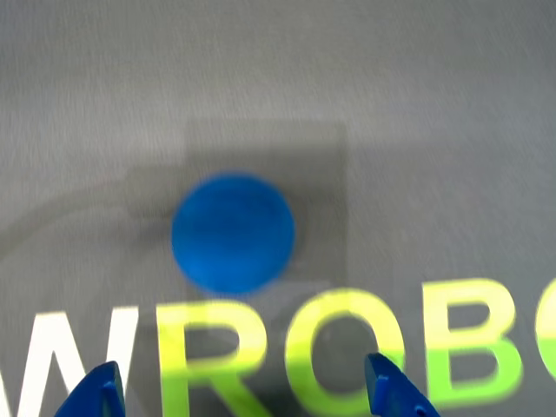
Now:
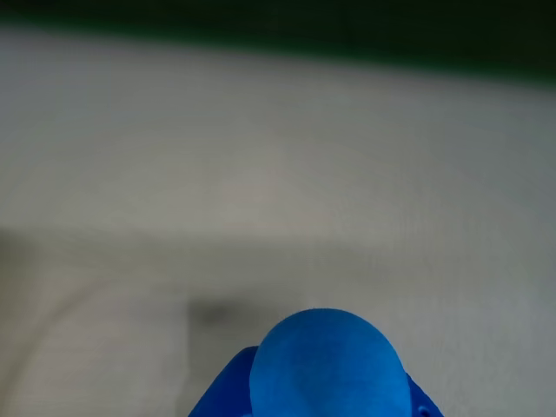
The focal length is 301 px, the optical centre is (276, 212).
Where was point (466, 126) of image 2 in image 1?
out of view
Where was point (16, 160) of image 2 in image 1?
out of view
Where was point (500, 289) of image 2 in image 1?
[494, 106]
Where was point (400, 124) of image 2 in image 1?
out of view
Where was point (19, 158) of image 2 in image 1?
out of view
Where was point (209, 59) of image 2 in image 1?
out of view
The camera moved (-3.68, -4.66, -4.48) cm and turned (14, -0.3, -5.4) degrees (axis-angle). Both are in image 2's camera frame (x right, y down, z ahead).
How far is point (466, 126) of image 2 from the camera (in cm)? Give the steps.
In image 1: out of view, so can't triangulate
Estimated depth ≈ 17.9 cm
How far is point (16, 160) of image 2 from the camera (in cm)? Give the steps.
In image 1: out of view, so can't triangulate
Estimated depth ≈ 13.6 cm
